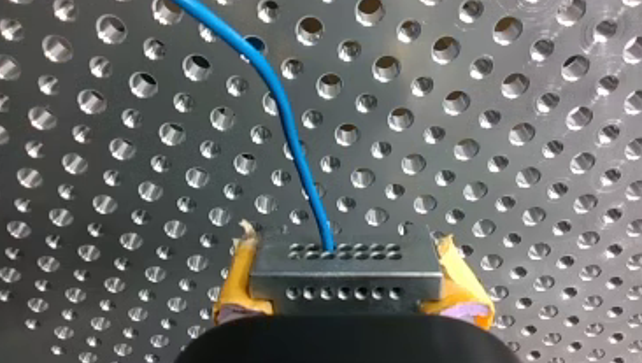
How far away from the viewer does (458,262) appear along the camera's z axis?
124 mm

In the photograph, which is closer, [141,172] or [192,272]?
[141,172]

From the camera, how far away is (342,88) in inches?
7.17

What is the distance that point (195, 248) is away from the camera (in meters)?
0.22

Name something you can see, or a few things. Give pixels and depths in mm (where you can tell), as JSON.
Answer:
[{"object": "grey connector", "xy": [344, 272], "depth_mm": 112}, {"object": "blue cable", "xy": [290, 127]}]

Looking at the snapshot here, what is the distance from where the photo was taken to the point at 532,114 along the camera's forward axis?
0.19 metres

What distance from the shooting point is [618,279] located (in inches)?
9.30

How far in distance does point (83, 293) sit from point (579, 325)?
0.23 metres

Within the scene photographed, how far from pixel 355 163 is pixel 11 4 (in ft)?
0.41

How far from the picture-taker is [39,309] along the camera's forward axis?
0.810 feet

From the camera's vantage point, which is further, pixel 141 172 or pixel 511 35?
pixel 141 172

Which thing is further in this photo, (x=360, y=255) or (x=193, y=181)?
(x=193, y=181)

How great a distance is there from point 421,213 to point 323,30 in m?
0.08

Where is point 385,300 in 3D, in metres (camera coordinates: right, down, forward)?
(0.014, 0.026, 0.113)

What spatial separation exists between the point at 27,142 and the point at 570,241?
0.22 meters

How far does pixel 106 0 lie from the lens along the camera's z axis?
16.7 centimetres

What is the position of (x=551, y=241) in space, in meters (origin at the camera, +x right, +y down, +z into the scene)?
(0.097, 0.025, 0.220)

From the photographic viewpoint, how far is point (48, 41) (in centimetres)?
17.5
